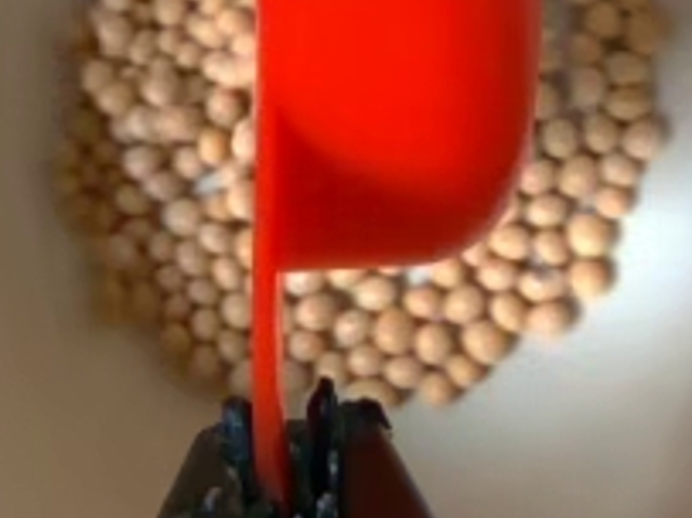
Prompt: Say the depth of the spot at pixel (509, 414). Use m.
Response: 0.183 m

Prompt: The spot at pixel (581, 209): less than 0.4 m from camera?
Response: yes

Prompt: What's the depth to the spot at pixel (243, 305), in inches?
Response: 7.9 in

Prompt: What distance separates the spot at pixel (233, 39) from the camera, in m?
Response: 0.202 m

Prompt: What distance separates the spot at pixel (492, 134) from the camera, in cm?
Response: 10.8 cm

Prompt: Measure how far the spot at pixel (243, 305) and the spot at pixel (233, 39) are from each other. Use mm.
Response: 49 mm

